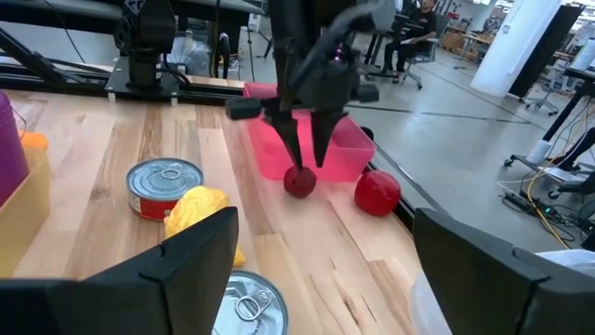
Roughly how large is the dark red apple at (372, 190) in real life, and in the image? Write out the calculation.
Physical size ~ 6.1 cm
Edge pixels: (358, 183), (397, 203)
Size in the image = sqrt((397 - 358)**2 + (203 - 183)**2) = 44 px
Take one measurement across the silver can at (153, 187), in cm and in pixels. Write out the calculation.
Physical size ~ 8.5 cm
Edge pixels: (132, 207), (184, 160)
Size in the image = sqrt((184 - 132)**2 + (207 - 160)**2) = 70 px
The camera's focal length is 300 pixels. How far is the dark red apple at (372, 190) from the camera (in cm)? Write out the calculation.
Distance = focal length * physical size / size in the image = 300 * 6.1 / 44 = 41.6 cm
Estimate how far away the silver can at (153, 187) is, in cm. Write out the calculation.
Distance = focal length * physical size / size in the image = 300 * 8.5 / 70 = 36.4 cm
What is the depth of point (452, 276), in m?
0.083
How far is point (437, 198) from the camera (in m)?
2.179
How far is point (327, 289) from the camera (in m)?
0.315
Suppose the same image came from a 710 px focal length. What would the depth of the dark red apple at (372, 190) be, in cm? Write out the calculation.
Distance = focal length * physical size / size in the image = 710 * 6.1 / 44 = 98.4 cm
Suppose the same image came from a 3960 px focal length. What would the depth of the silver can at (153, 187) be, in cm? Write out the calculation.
Distance = focal length * physical size / size in the image = 3960 * 8.5 / 70 = 480.9 cm
